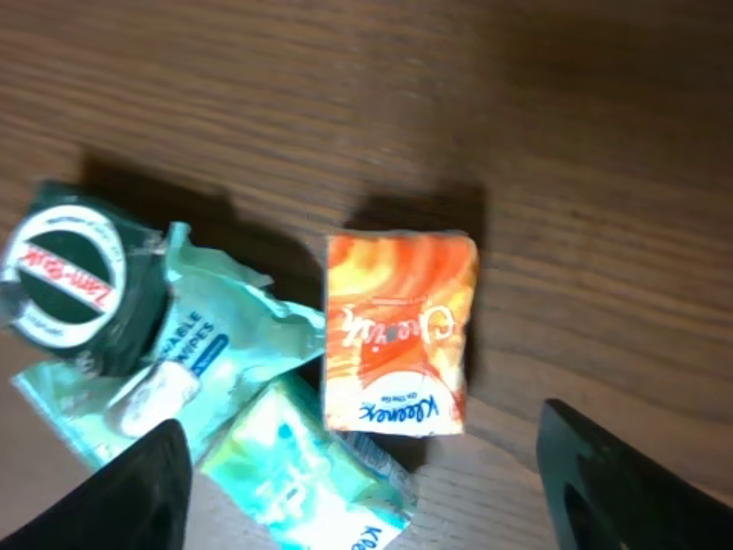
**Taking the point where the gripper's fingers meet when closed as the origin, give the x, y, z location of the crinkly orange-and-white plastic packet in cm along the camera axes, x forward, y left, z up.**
(7.5, -1.8, 3.4)

